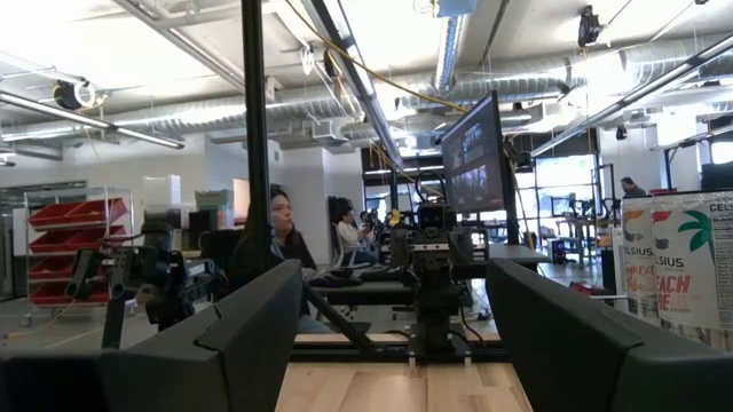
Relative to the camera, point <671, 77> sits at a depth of 348.8 cm.
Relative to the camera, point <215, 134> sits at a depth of 536.5 cm.
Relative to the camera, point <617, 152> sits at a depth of 497.0 cm.
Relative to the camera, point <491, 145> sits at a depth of 122.3 cm.
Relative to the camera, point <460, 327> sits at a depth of 80.3 cm.
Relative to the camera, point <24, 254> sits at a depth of 484.3 cm.
